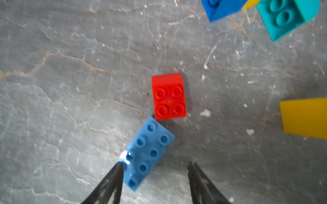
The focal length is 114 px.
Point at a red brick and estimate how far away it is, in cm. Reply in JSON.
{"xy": [169, 96], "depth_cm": 11.3}
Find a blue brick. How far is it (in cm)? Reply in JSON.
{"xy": [147, 151], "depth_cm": 10.8}
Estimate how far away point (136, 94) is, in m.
0.135
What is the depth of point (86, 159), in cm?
13.3
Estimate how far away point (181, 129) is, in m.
0.129
